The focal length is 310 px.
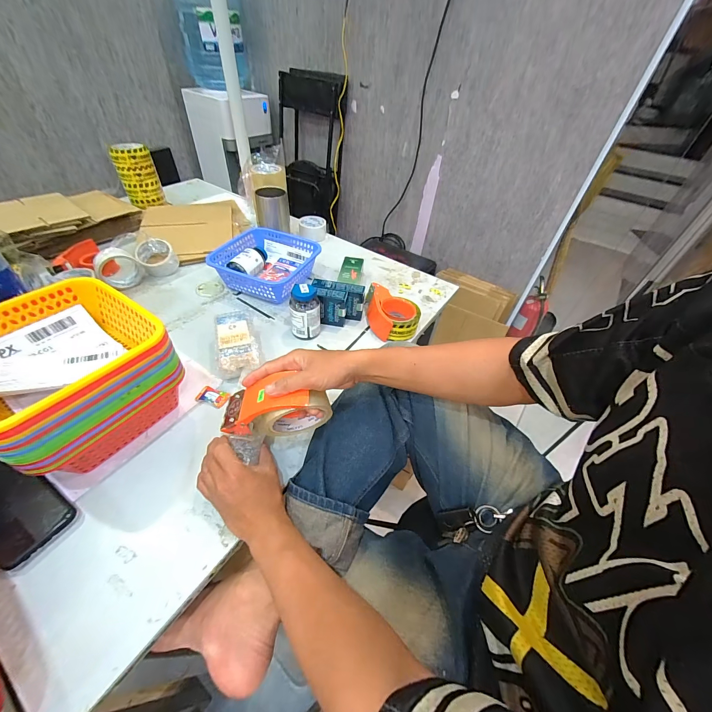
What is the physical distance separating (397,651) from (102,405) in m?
0.43

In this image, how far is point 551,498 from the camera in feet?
1.11

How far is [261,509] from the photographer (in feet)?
1.30

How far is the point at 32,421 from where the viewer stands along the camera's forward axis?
343mm

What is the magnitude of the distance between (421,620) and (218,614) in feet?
0.83

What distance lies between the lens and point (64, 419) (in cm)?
36.8

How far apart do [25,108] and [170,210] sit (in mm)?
826

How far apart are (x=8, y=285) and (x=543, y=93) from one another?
59.84 inches

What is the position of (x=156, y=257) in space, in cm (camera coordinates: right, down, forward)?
(-53.0, -26.0, 82.2)

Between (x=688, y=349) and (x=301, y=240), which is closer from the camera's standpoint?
(x=688, y=349)

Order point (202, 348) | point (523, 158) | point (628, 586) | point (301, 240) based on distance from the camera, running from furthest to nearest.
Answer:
1. point (523, 158)
2. point (301, 240)
3. point (202, 348)
4. point (628, 586)

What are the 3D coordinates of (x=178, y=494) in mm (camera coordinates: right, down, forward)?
(-259, 203, 454)

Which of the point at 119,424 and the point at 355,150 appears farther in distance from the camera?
the point at 355,150

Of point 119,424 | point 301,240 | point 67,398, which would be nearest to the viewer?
point 67,398

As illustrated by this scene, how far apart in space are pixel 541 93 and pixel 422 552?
1.44 metres

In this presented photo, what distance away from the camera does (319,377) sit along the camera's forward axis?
409 mm

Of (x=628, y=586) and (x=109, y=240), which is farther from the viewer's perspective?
(x=109, y=240)

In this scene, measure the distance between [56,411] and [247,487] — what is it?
0.773ft

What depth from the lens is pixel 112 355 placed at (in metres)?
0.49

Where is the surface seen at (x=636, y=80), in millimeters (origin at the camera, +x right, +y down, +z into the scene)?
(884, -866, 977)

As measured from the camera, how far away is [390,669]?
249mm

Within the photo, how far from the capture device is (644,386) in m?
0.25

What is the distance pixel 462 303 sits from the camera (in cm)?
149.0
